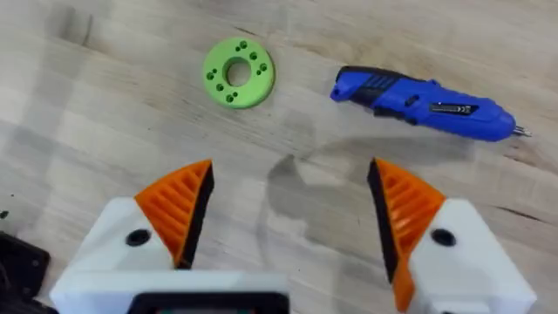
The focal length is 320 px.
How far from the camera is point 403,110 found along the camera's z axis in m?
0.356

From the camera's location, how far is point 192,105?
0.426 meters

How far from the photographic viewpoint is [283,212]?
0.413 meters

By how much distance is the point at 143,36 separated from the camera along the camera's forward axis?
0.433 m

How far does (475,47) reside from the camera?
0.386 metres

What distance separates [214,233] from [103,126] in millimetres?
214

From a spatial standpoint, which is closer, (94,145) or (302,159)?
(302,159)

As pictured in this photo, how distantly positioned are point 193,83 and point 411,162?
0.981ft

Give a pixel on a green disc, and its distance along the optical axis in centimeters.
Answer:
[239,71], 41.5 centimeters

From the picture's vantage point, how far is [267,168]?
0.415 metres

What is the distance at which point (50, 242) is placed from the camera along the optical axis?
0.452 m

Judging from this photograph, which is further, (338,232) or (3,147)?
(3,147)

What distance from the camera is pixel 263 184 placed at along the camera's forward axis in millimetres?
416

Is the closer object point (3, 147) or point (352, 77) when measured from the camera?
point (352, 77)

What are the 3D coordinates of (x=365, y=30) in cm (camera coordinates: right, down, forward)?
(10.4, -15.4, 40.0)

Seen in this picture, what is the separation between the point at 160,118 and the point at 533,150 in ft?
1.535

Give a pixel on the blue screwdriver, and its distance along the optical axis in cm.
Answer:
(428,103), 34.5 cm

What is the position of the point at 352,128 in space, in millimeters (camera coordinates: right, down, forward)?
(88, -30, 402)

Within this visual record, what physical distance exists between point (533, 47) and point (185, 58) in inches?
16.97
